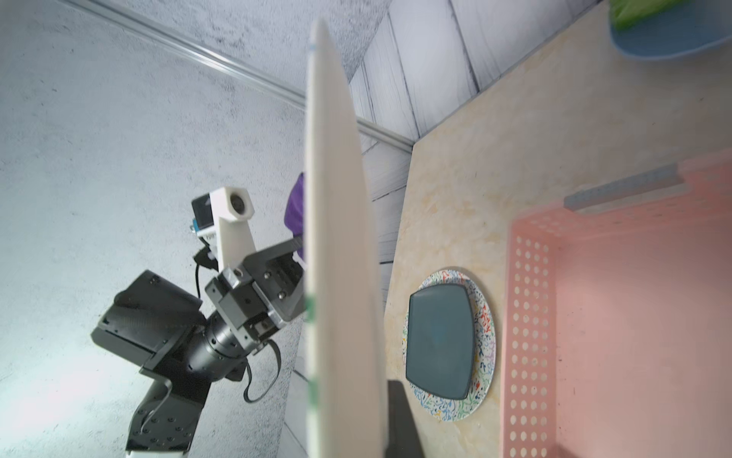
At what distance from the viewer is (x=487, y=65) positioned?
511mm

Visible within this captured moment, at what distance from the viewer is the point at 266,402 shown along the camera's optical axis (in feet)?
2.147

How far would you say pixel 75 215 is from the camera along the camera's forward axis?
0.503 m

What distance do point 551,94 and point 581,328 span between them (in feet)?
1.049

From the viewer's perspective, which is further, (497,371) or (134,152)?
(134,152)

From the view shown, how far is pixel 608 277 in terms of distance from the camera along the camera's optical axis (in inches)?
11.06

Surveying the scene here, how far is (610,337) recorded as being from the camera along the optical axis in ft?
0.885

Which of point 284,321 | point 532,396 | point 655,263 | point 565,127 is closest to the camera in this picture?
point 284,321

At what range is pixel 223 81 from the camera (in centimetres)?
62.1

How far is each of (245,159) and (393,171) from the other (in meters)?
0.419

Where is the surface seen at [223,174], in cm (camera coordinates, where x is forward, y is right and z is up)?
(61.6, -33.5, 15.3)

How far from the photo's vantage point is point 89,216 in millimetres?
511

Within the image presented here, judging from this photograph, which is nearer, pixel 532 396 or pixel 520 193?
pixel 532 396

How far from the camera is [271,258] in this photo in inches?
8.80

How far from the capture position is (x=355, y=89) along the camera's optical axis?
2.126 feet

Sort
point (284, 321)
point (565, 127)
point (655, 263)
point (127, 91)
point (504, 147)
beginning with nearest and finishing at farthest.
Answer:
point (284, 321)
point (655, 263)
point (565, 127)
point (504, 147)
point (127, 91)

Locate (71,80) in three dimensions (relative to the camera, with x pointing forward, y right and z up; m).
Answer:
(0.506, -0.575, 0.299)

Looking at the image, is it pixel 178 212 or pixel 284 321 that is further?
pixel 178 212

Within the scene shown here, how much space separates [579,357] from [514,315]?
8.0cm

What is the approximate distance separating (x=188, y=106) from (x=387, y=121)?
0.496 meters

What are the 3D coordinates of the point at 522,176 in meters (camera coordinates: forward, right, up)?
(0.410, 0.256, 0.099)

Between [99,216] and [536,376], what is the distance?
0.793m

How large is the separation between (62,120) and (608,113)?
910 millimetres
